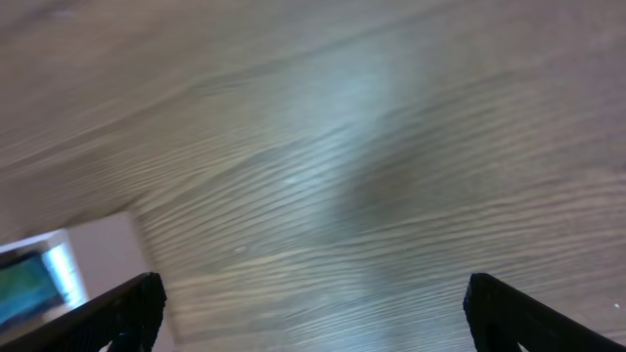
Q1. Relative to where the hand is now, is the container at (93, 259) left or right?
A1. left

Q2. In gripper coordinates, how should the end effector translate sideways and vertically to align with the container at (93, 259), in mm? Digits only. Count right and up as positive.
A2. (-228, -146)

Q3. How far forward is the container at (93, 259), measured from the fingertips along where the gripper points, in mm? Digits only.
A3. 189

